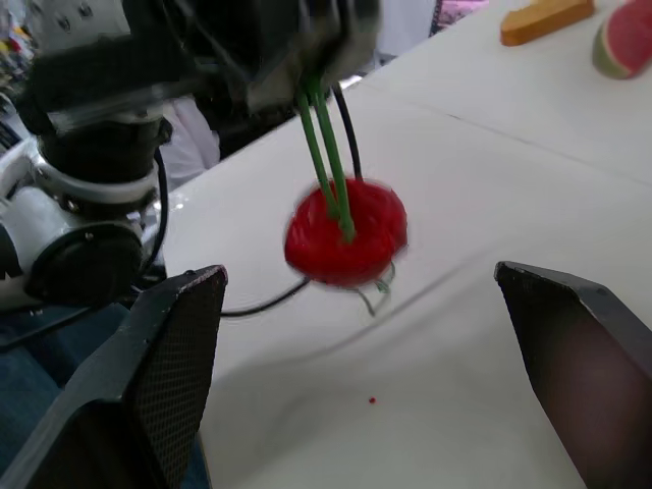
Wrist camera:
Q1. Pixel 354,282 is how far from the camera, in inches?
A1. The depth is 3.9 inches.

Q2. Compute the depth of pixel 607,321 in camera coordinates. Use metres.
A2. The depth is 0.065 metres.

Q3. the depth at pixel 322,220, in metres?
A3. 0.098 metres from the camera.

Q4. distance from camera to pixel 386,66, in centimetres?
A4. 68.7 centimetres, roughly.

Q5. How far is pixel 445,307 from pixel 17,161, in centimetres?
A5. That's roughly 28.6 centimetres.

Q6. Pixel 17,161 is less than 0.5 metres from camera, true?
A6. Yes.

